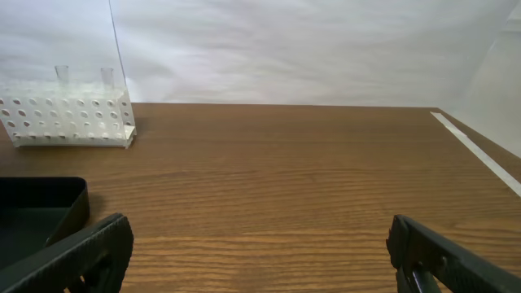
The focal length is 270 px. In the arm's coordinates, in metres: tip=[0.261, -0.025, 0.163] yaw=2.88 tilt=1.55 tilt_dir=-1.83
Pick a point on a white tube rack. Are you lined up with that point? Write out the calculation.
White tube rack: pixel (69, 121)
Spot straight below the gripper: below the image
Gap right in the image ≈ -0.300 m
Gap up in the image ≈ 0.309 m
Image right, in the arm's axes = (cos(yaw), sin(yaw)) = (cos(2.88), sin(2.88)) = (-0.966, 0.259)
Image up, in the arm's axes = (-sin(yaw), cos(yaw)) = (-0.259, -0.966)
Move = gap right × image right + gap up × image up = -0.300 × (-0.966, 0.259) + 0.309 × (-0.259, -0.966) = (0.210, -0.376) m
Goal = tip + move = (0.261, -0.025) + (0.210, -0.376) = (0.471, -0.401) m
Distance to move = √(0.210² + (-0.376)²) = 0.431 m
Lined up (within 0.02 m)? 0.431 ≥ 0.02, so no
